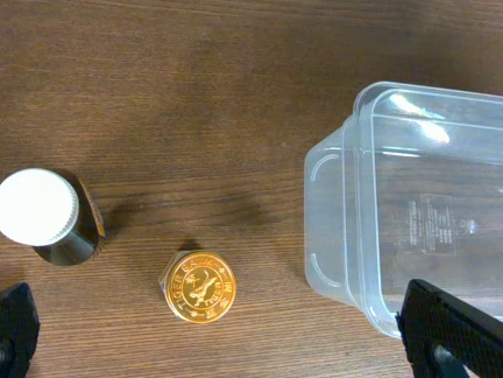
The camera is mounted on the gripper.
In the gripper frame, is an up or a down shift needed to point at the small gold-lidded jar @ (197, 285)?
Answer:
Down.
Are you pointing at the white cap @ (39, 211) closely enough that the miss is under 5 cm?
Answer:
No.
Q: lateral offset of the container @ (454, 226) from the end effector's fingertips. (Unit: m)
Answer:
Right: 0.19 m.
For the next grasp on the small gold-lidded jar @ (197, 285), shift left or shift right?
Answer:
Left.
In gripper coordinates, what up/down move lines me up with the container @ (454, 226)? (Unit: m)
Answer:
Down: 0.11 m.
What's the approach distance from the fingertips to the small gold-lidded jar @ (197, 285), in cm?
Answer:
9 cm.
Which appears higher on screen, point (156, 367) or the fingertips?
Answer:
The fingertips.
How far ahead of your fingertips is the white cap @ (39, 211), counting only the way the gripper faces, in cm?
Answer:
5 cm.
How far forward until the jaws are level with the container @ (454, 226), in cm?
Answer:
19 cm.
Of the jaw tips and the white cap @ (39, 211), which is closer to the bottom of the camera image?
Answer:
The jaw tips.
